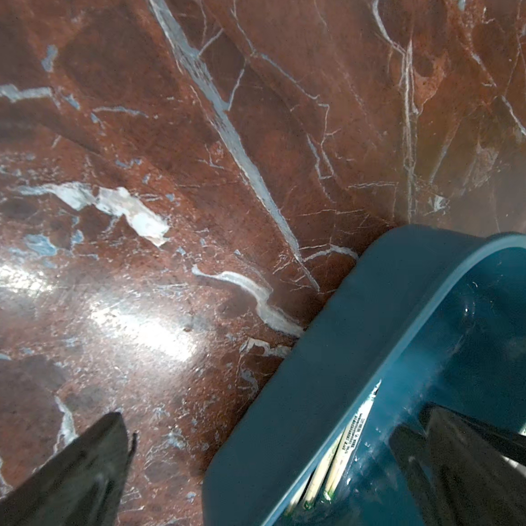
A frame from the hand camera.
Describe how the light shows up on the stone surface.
Bright, glaring reflections show on the left side of the polished surface.

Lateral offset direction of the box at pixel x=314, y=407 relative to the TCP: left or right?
right

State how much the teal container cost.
Can't tell its price from a photo.

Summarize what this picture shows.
A dark teal open container with a few slim white items inside sits on a polished reddish-brown marble-like surface with pale veins, with dark gripper fingertips at the edges.

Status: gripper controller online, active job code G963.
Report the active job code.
G963

